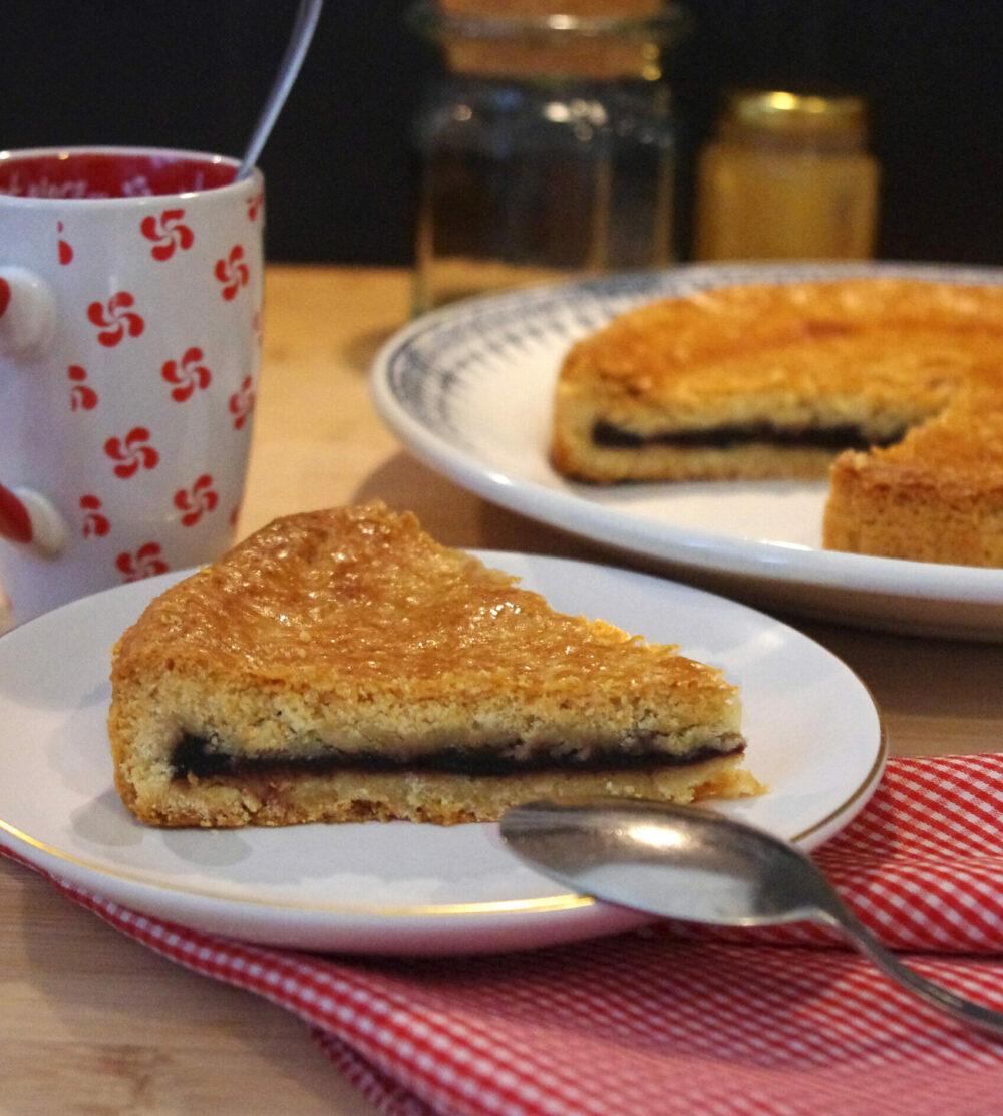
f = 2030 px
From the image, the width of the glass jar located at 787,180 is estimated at 0.061 meters.
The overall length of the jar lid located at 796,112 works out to 0.047 meters.
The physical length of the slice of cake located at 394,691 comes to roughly 0.106 meters.
